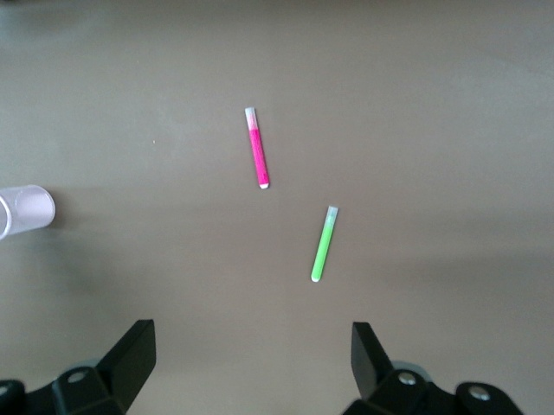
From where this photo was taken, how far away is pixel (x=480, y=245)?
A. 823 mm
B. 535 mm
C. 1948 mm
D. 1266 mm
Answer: B.
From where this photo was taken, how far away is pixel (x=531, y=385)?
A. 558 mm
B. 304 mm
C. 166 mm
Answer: A.
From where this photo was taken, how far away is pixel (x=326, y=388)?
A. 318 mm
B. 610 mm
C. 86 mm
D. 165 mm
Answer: B.
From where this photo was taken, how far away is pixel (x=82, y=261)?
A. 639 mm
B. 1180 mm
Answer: A.
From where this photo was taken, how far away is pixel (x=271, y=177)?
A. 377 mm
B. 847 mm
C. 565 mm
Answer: C.
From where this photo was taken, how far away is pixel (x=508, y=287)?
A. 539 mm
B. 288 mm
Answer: A.
